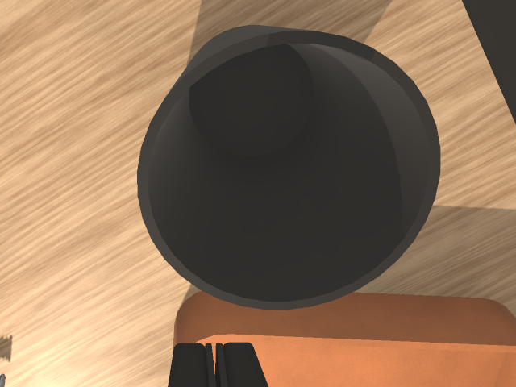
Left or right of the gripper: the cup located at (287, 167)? right
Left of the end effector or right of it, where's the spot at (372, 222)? right
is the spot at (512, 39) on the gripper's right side yes
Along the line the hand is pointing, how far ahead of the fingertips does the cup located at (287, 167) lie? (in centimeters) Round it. 10 cm
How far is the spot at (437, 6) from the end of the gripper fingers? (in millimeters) 168 mm
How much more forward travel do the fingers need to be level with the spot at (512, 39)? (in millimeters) 119 mm
